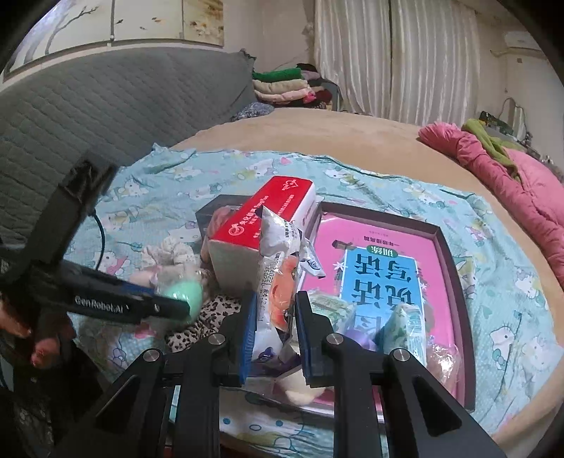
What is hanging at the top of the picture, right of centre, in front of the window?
White curtains
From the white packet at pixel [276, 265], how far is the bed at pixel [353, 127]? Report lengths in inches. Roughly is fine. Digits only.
46
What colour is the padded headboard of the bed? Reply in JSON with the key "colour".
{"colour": "grey"}
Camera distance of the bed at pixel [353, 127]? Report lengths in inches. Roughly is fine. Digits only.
40
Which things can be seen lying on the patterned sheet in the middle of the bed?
There is a red and white box, a dark-edged tray with a pink base, a blue card with writing, some packets and a green round object.
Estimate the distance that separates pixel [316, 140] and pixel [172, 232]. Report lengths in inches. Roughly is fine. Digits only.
25
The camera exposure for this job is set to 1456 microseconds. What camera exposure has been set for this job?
The camera exposure is set to 1456 microseconds.
